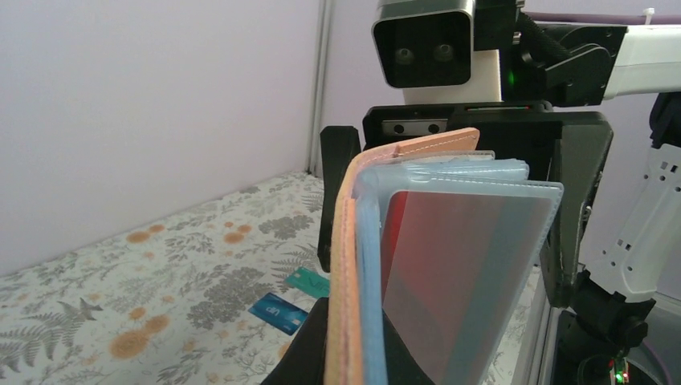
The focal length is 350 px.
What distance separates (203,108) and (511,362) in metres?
0.737

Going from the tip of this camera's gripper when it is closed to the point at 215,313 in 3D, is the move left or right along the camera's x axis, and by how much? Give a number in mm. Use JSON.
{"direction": "left", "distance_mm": 195}

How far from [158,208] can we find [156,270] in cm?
18.1

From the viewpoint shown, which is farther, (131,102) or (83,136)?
(131,102)

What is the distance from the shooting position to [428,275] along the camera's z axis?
112 mm

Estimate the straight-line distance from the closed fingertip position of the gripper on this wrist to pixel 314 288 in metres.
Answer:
0.533

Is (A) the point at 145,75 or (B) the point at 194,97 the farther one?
(B) the point at 194,97

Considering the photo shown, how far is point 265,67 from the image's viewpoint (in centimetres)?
84.1

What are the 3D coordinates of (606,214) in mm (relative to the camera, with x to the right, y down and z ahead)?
(551, 48, 715)

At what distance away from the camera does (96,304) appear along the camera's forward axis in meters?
0.516

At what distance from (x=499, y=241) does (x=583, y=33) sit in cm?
21.3

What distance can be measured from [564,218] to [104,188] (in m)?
0.717

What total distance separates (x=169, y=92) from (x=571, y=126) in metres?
0.695

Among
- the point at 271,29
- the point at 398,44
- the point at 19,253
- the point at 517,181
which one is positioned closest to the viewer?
the point at 517,181

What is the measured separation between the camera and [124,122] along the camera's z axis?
618mm

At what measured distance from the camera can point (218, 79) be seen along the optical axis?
74.5cm

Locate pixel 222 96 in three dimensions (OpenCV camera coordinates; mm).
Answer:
(-266, -211, 769)

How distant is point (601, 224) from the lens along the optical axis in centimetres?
72.5

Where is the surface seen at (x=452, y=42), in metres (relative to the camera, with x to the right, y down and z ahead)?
(0.049, -0.065, 0.152)

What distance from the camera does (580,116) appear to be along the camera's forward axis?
0.155 meters

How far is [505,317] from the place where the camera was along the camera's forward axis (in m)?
0.122

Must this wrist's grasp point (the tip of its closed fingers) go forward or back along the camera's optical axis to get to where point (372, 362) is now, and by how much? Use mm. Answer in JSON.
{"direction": "back", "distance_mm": 34}

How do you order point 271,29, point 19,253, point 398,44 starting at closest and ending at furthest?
point 398,44 → point 19,253 → point 271,29

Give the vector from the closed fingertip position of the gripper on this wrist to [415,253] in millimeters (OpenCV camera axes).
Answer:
(21, -15, 13)

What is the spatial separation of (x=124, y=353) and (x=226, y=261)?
221mm

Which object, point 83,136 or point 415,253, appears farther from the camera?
point 83,136

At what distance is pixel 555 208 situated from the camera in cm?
10.5
